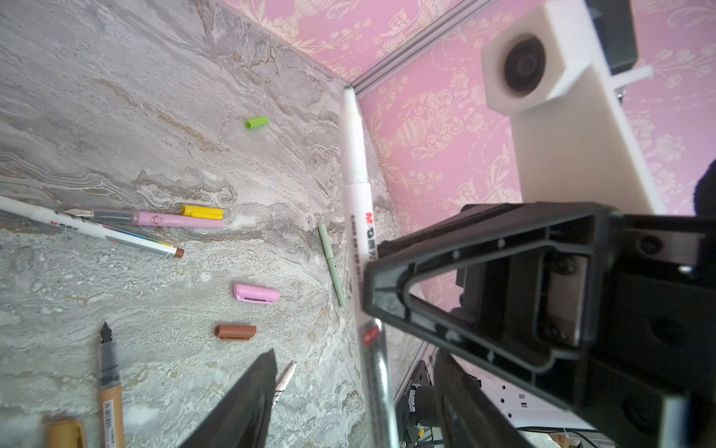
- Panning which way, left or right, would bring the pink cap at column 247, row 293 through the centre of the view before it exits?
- Left.
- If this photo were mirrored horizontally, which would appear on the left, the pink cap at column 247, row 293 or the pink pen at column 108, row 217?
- The pink cap.
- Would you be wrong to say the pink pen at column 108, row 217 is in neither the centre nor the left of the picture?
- Yes.
